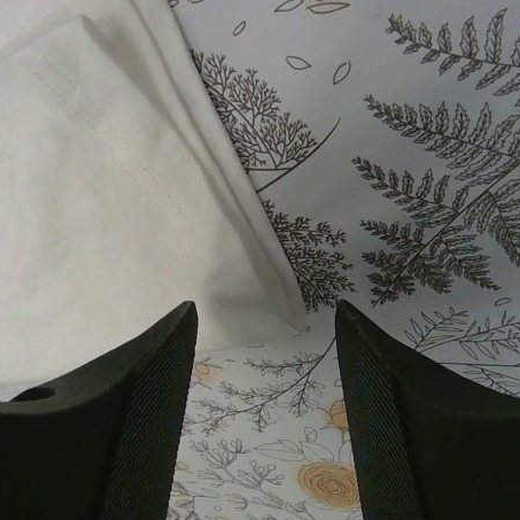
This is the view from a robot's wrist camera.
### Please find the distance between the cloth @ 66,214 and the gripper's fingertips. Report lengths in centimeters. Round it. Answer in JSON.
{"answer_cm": 9}

